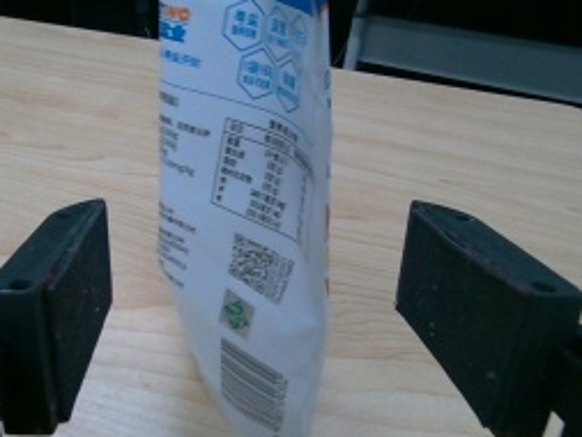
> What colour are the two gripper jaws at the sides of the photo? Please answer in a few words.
Black or very dark
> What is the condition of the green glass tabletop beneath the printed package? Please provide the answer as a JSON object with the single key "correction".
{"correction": "The tabletop is not green glass; it has a light wood-grain surface."}
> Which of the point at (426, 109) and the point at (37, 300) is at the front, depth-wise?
the point at (37, 300)
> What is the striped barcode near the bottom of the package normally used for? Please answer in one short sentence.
It is normally scanned to identify the product, for example at a checkout.
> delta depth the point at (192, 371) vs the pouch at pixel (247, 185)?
2.7 in
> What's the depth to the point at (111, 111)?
15.0 in
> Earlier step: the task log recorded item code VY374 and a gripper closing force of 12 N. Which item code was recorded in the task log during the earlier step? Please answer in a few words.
Item code VY374
